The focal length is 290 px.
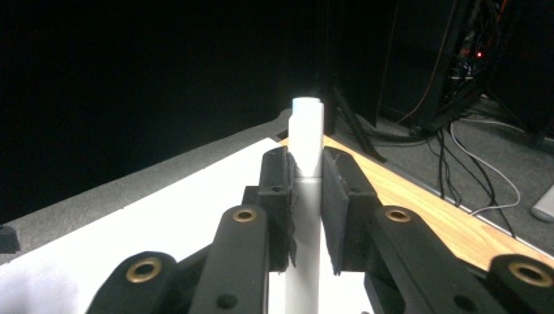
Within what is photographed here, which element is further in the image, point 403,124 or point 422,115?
point 403,124

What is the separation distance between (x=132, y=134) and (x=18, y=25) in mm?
488

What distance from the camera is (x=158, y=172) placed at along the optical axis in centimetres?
132.3

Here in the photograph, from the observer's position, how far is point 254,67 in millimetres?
1385

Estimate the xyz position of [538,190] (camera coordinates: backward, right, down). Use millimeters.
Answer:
(-1182, 1099, 142)

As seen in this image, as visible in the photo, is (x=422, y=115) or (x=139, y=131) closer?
(x=139, y=131)

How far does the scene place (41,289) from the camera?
11.79 inches

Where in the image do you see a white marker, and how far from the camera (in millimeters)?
[305,162], 95 millimeters

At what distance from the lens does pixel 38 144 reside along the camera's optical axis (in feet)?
3.372

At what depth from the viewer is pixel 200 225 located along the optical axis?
1.160 feet

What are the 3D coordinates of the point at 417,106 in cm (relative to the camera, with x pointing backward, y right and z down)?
(-133.8, 66.6, -23.6)

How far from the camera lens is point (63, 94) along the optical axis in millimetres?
1001

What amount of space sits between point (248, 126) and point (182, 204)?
1.169 metres

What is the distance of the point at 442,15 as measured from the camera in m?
1.067

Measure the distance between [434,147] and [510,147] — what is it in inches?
14.22

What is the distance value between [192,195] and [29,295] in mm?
196

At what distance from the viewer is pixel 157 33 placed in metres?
1.084

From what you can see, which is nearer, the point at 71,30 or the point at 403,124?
the point at 71,30
